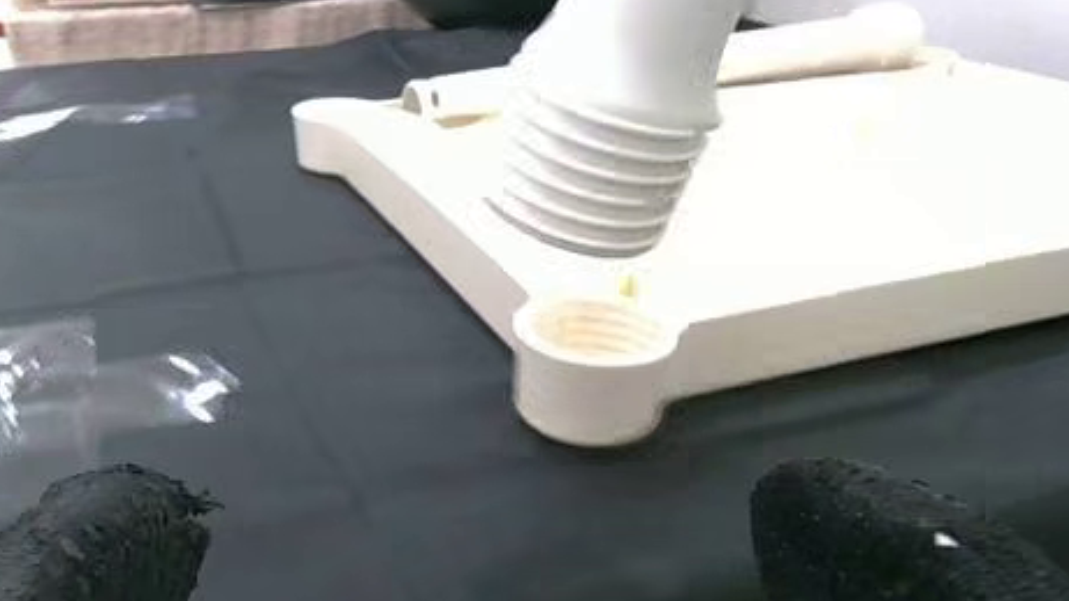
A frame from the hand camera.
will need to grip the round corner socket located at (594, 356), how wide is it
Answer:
53 mm.
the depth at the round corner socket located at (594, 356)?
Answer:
339 mm.
